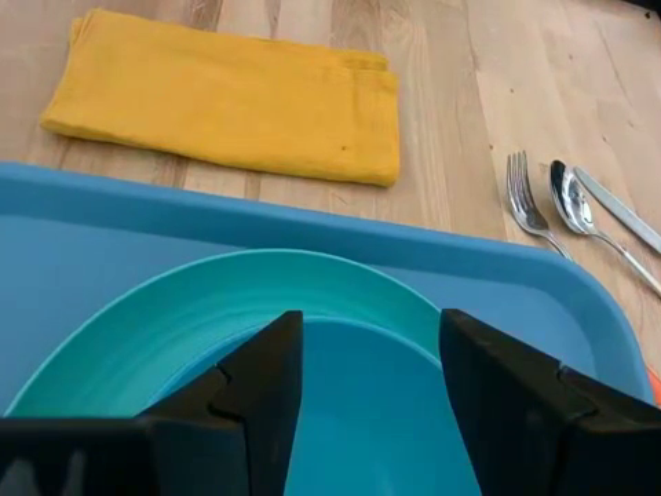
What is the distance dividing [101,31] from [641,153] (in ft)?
1.591

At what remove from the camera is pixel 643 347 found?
0.326 m

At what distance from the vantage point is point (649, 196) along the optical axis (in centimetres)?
40.8

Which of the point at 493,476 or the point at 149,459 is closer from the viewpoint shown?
the point at 149,459

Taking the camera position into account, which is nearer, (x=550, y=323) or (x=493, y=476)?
(x=493, y=476)

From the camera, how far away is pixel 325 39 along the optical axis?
1.258ft

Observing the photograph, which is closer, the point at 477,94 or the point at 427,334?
the point at 427,334

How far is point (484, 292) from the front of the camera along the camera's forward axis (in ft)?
1.005

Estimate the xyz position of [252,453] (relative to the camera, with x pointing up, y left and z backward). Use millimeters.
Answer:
(-29, 11, -62)

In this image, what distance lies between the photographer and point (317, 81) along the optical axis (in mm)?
342

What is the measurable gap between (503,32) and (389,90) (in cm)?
20.1

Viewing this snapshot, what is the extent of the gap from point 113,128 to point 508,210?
28.9 centimetres

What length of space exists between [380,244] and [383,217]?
0.038 meters

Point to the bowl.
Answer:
(365, 400)

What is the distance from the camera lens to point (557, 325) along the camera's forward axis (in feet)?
1.018

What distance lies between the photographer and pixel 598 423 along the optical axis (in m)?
0.056

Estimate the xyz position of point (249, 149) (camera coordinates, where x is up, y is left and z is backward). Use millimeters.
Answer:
(66, 54, -299)

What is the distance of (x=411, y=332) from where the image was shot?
0.844 feet
